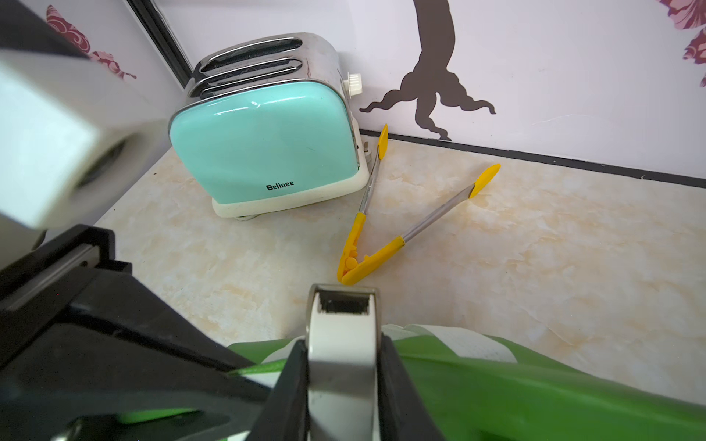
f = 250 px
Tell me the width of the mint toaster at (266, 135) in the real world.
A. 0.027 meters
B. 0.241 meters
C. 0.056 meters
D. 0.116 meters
B

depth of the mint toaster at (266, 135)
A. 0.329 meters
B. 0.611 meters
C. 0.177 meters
A

